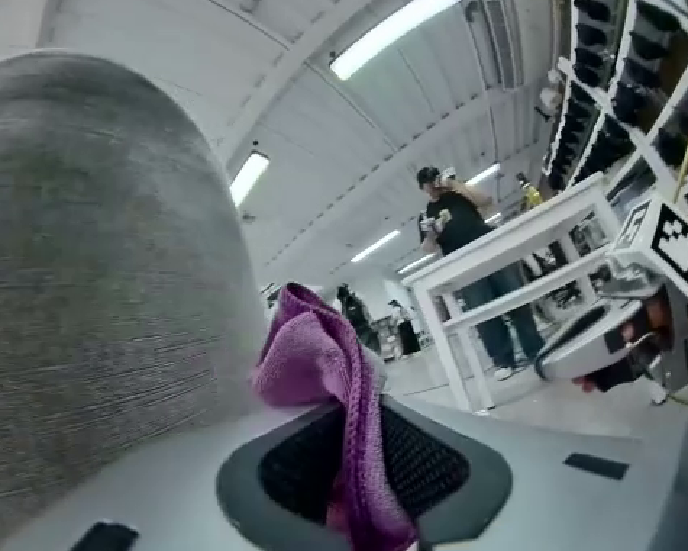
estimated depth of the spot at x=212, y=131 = 5.9 ft
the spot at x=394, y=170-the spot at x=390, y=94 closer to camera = The spot at x=390, y=94
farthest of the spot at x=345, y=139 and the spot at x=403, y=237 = The spot at x=403, y=237
